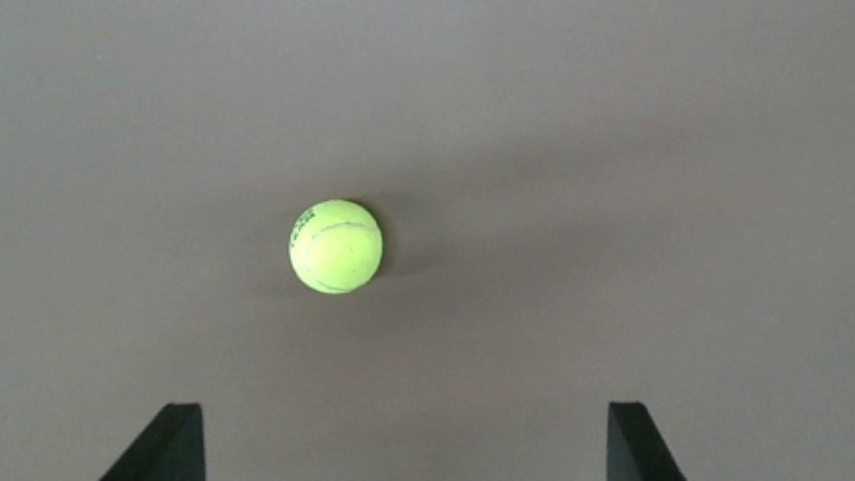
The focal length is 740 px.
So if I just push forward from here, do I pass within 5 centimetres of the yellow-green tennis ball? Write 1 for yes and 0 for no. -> 0
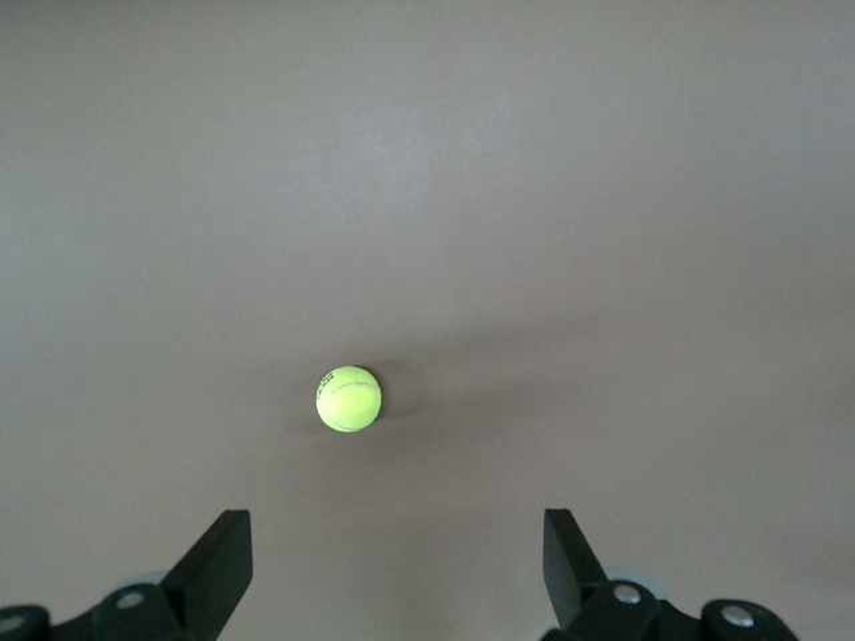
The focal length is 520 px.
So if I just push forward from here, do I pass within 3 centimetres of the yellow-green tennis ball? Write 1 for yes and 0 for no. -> 0
